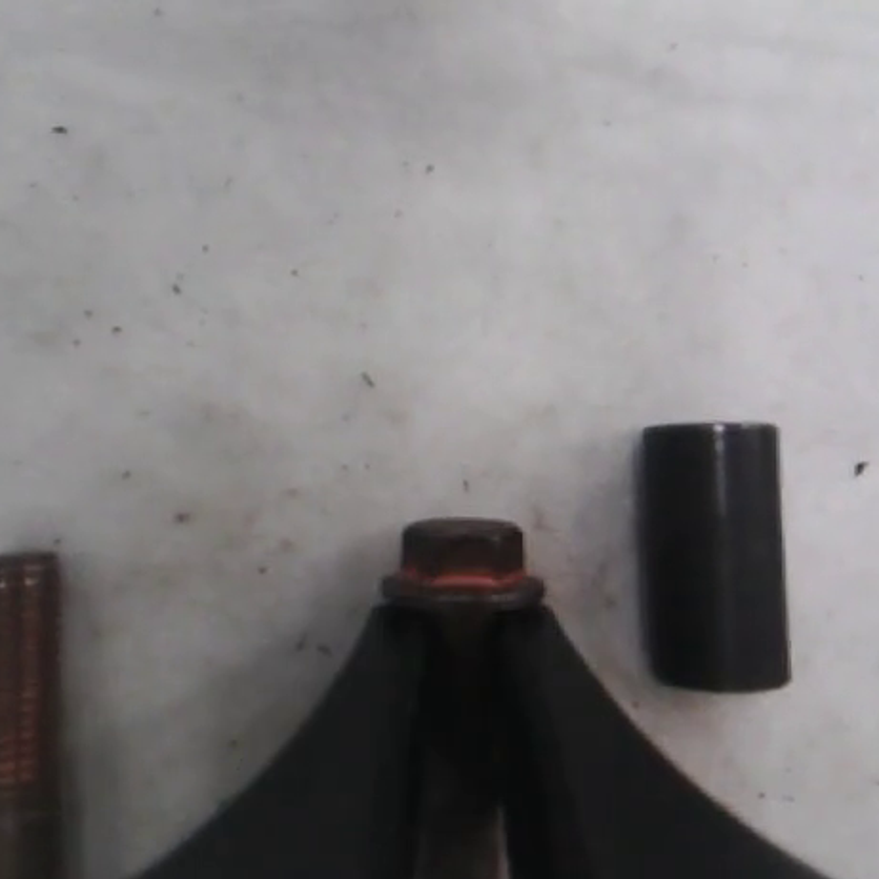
direct distance the bolt seen at x=462, y=557–the worktop seen at x=426, y=229: 4.6 centimetres
the sleeve est. width: 1.9 centimetres
longest side of the sleeve: 3.4 centimetres
